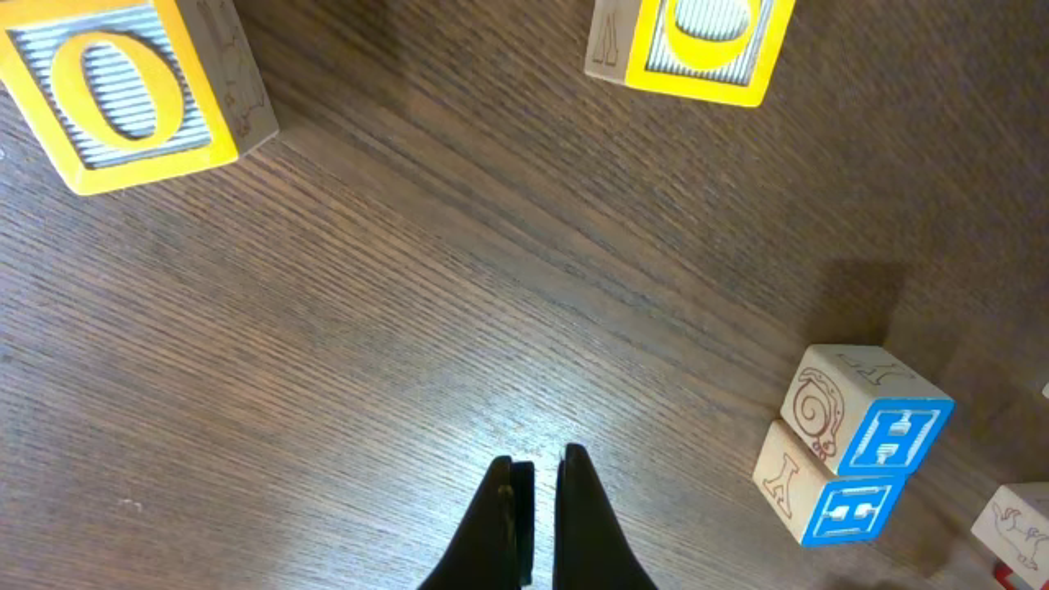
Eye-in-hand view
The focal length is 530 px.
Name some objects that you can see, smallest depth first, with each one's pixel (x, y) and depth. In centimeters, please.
yellow letter block: [118, 94]; 9.0 cm
yellow letter block: [725, 51]; 10.2 cm
blue letter block: [894, 436]; 16.0 cm
blue letter block: [858, 510]; 17.4 cm

